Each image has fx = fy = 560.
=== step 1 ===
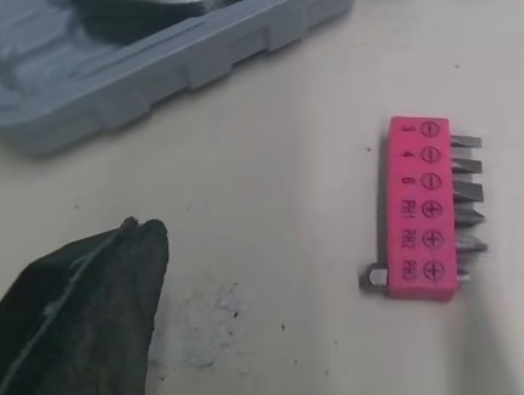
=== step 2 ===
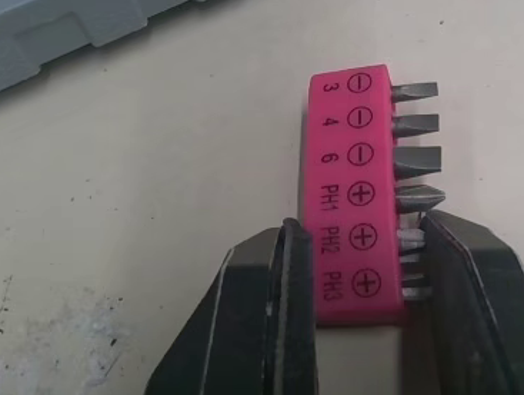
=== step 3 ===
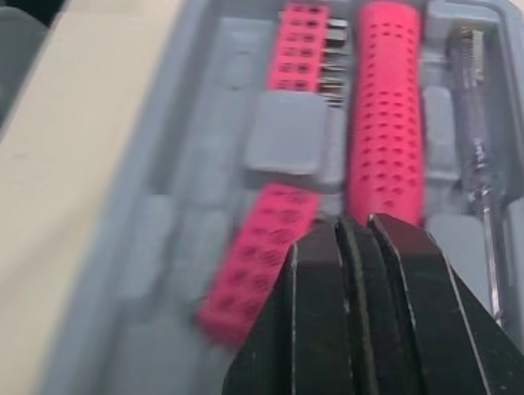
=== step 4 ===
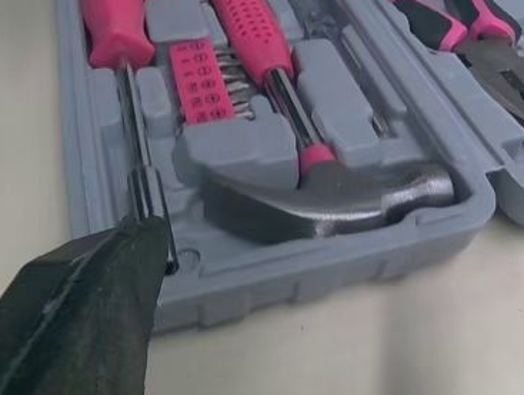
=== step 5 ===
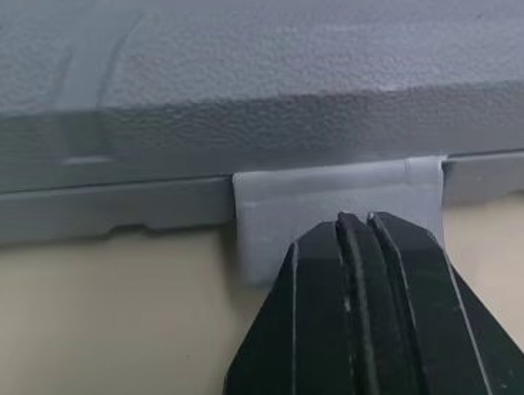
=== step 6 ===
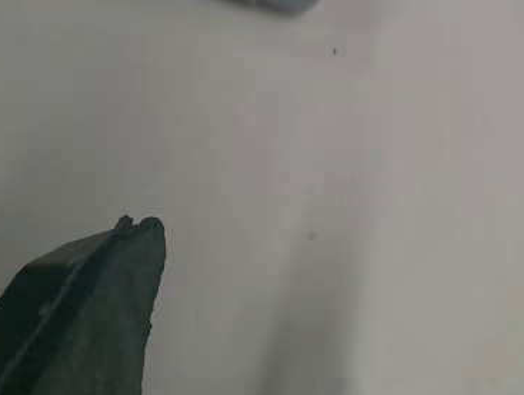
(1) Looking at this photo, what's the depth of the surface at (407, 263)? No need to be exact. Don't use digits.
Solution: Seventeen centimetres
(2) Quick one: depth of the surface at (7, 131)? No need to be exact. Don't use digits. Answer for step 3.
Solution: Nineteen centimetres
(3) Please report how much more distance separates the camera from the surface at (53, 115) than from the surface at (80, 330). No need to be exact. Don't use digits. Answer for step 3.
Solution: Seven centimetres
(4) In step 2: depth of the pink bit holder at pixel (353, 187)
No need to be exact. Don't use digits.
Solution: Nine centimetres
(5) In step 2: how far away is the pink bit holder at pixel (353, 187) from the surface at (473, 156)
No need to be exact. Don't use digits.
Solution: Three centimetres
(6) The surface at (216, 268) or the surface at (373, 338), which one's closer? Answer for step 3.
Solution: The surface at (373, 338)
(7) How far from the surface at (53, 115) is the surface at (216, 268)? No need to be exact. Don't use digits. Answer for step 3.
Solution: Nine centimetres
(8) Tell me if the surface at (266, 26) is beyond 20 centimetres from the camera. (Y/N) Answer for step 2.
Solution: N
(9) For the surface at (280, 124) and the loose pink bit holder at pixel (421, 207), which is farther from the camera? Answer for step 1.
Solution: The surface at (280, 124)
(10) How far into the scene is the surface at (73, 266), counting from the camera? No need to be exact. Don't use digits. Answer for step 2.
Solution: Eleven centimetres
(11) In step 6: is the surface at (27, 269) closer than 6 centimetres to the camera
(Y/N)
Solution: N
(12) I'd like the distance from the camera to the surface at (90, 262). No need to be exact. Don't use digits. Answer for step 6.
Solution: Seven centimetres
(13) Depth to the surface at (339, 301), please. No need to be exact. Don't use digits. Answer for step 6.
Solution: Fifteen centimetres
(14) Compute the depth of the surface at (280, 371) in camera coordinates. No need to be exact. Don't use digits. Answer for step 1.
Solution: Thirteen centimetres
